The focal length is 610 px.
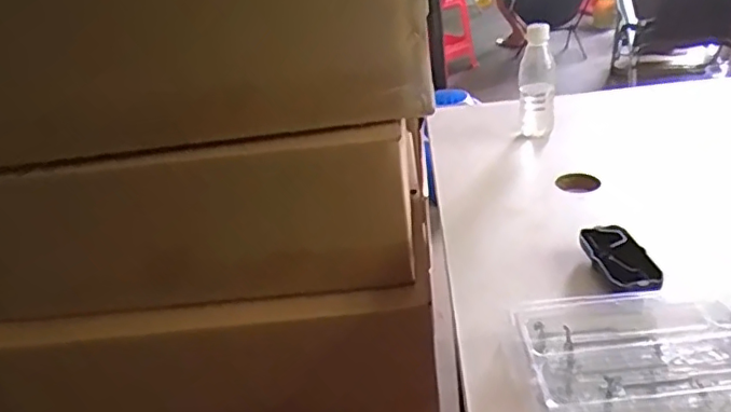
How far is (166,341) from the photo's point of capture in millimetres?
860

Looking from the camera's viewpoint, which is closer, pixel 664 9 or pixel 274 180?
pixel 274 180

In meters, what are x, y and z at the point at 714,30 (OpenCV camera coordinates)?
(1.298, -0.652, 2.246)

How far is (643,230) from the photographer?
720 mm

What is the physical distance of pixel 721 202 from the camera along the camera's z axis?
2.565ft

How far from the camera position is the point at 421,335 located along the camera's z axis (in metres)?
0.79

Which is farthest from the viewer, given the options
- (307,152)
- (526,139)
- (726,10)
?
(726,10)

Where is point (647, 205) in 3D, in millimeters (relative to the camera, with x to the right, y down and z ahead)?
(357, -1, 765)

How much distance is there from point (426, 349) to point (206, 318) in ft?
1.00

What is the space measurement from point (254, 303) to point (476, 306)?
0.36m

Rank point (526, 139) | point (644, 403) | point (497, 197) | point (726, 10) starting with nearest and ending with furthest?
point (644, 403)
point (497, 197)
point (526, 139)
point (726, 10)

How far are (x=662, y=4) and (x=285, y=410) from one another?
2020mm

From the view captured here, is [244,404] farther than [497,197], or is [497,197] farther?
[244,404]

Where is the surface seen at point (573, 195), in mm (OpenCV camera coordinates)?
(271, -13, 790)

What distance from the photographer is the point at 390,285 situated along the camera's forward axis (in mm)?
796

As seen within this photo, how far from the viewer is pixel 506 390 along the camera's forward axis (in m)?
0.51

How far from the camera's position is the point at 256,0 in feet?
1.71

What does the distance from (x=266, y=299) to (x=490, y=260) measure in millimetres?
338

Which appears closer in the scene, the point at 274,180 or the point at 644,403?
the point at 644,403

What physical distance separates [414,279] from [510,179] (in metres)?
0.20

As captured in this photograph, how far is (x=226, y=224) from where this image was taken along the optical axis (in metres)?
0.79

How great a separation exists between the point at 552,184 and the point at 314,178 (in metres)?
0.33

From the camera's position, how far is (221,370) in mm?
914
